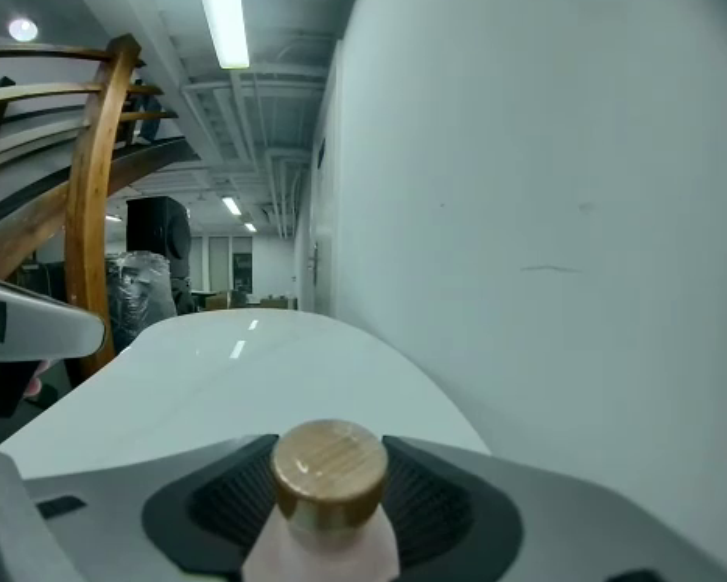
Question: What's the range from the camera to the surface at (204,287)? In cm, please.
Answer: 384.8 cm

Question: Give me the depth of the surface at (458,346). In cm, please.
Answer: 29.1 cm

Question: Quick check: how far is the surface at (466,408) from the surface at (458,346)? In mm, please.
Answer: 79 mm

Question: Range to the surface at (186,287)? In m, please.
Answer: 2.131 m

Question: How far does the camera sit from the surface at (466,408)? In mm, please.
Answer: 261 mm

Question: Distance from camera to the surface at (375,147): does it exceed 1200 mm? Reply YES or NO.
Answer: NO

